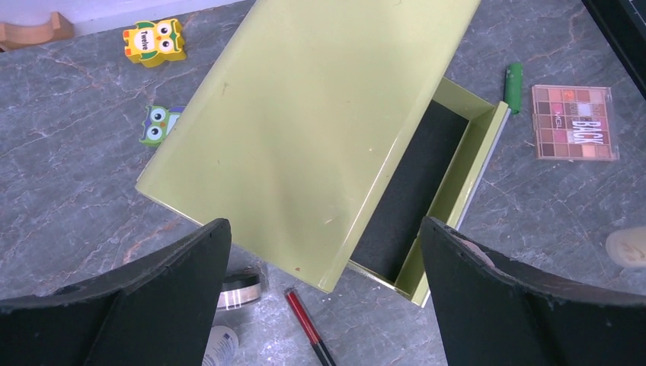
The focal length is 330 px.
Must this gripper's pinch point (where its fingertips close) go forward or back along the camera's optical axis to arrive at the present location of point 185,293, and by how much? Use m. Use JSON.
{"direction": "back", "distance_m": 0.050}

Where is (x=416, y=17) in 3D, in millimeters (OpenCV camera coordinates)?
(67, -127, 249)

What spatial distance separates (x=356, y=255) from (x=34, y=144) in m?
0.42

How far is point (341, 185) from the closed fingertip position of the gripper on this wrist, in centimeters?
8.1

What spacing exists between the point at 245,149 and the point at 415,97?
0.425 ft

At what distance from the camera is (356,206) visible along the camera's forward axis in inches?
9.00

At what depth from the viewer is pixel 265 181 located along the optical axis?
0.713 feet

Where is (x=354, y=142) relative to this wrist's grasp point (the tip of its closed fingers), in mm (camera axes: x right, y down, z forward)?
(21, -48, 83)

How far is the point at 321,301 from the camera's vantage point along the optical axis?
15.33 inches

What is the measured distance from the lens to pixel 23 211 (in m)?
0.39

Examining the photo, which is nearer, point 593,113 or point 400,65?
point 400,65

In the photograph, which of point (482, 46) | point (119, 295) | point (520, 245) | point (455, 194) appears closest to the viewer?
point (119, 295)

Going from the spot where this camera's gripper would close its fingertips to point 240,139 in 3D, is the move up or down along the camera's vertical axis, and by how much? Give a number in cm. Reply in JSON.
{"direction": "up", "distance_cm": 4.8}

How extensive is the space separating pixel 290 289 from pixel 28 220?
12.71 inches

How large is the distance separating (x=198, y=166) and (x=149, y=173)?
3.0 centimetres

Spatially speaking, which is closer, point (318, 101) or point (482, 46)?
point (318, 101)

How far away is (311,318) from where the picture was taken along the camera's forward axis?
38.6cm

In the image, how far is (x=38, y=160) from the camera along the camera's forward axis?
0.40m

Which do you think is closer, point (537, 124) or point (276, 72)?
point (276, 72)

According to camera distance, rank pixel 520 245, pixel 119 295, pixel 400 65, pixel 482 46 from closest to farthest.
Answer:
pixel 119 295 → pixel 400 65 → pixel 520 245 → pixel 482 46

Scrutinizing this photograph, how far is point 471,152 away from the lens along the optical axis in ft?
1.22

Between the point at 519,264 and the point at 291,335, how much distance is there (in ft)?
1.12

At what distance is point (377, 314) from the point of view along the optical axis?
0.39m

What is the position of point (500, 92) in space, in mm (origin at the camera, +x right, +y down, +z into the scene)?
(233, -124, 443)

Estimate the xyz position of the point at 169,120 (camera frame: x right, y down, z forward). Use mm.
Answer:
(-192, -76, 396)

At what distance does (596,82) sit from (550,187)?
0.557ft

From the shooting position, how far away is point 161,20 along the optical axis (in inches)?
17.19
